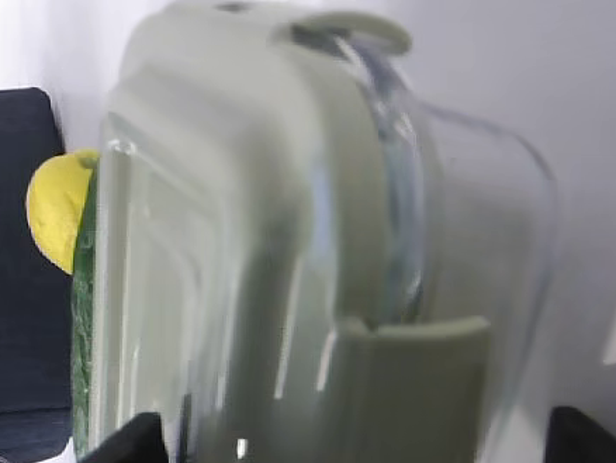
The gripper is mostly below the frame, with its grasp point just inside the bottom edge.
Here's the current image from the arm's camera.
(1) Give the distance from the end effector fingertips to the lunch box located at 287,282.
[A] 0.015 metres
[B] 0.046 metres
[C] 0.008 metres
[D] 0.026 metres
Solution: [B]
